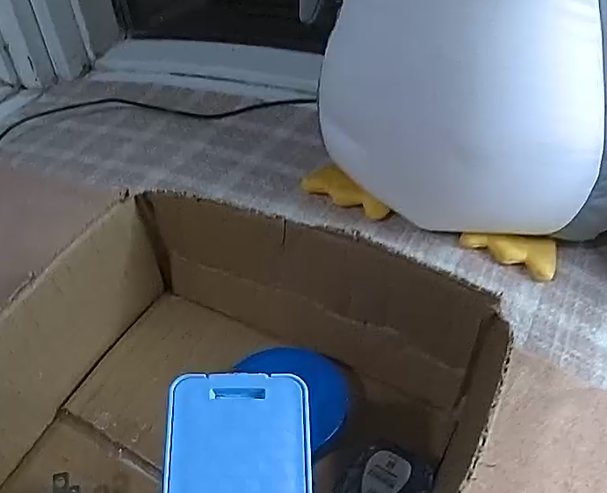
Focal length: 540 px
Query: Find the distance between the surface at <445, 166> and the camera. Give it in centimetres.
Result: 25.6cm
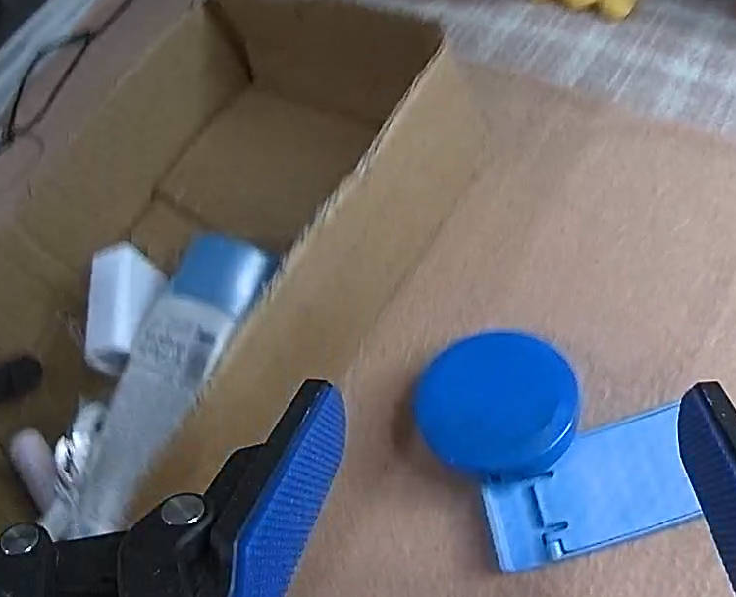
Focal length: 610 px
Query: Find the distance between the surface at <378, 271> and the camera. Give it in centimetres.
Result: 20.1cm
